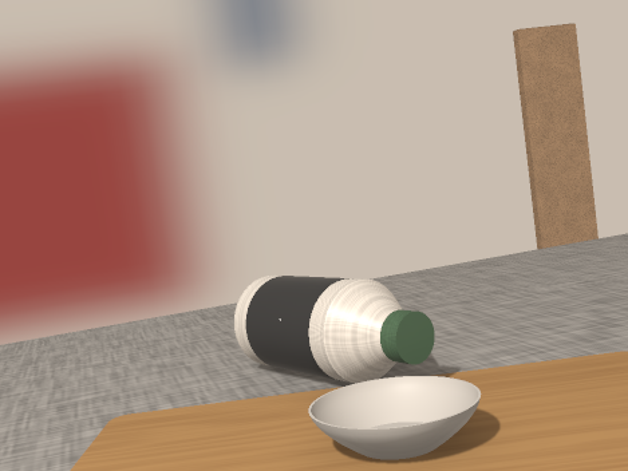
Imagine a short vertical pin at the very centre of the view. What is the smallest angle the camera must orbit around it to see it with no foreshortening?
About 5°.
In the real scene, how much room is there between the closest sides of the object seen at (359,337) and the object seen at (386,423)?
About 1.2 in.
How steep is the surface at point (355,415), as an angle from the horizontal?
About 42°.
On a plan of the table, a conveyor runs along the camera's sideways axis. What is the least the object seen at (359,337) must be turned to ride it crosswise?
About 37°.
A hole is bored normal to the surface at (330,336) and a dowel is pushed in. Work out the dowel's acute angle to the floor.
About 7°.
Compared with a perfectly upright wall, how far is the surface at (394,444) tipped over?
About 44°.
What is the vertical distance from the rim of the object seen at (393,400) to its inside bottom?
About 0.7 in.
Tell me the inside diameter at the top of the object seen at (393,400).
About 3.1 in.
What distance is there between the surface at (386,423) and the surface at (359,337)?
About 2.8 in.
